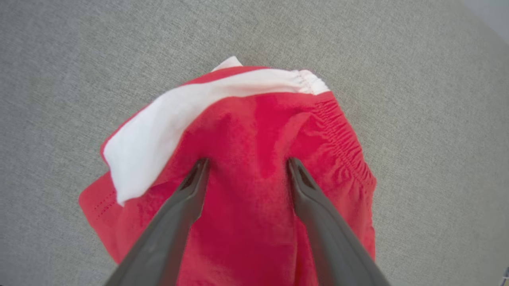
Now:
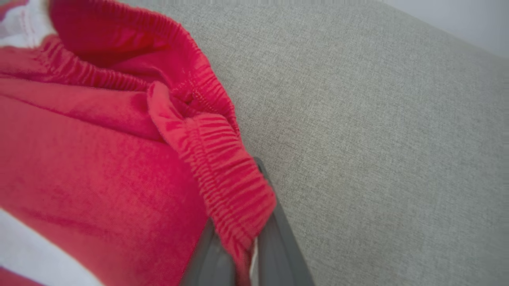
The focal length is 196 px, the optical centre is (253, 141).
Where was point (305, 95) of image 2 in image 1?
[319, 47]
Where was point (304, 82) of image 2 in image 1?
[319, 33]
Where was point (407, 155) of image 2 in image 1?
[389, 108]
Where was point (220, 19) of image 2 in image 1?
out of view
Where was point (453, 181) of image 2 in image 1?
[417, 131]
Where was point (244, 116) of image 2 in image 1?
[265, 62]
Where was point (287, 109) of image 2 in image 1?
[303, 59]
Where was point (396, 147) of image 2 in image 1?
[383, 101]
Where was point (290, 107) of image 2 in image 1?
[306, 57]
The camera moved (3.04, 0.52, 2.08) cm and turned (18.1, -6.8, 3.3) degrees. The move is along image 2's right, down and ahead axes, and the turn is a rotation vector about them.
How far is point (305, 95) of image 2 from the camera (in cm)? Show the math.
Same point in image 1: (319, 47)
Lens distortion: small
With the camera's turn undone = (319, 47) rotated by (-18.1, 6.8, -3.3) degrees = (335, 109)
Parallax in x = 335 − 305 = 30 px
Pixels from centre = 335 − 253 = 82 px
Depth = (focal length × move right − pixels from centre × move ahead) ÷ parallax = (196 × 3.04 − 82 × 2.08) ÷ 30 = (595.84 − 170.56) ÷ 30 = 425.28 ÷ 30 = 14.2 cm
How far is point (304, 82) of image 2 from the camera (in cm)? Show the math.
Same point in image 1: (319, 33)
Lens distortion: small
With the camera's turn undone = (319, 33) rotated by (-18.1, 6.8, -3.3) degrees = (333, 97)
Parallax in x = 333 − 304 = 29 px
Pixels from centre = 333 − 253 = 80 px
Depth = (focal length × move right − pixels from centre × move ahead) ÷ parallax = (196 × 3.04 − 80 × 2.08) ÷ 29 = (595.84 − 166.4) ÷ 29 = 429.44 ÷ 29 = 14.8 cm
